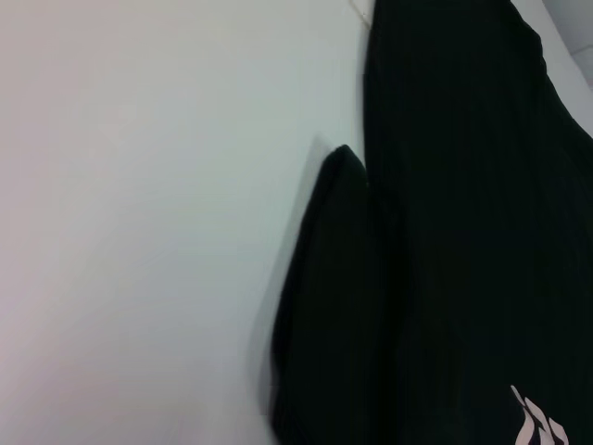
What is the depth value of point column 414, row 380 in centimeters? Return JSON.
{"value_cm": 24}
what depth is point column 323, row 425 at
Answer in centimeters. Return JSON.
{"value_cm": 20}
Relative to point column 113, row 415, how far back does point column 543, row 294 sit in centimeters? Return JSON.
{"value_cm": 29}
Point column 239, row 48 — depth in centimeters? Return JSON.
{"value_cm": 23}
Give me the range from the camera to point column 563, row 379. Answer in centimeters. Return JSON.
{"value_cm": 41}
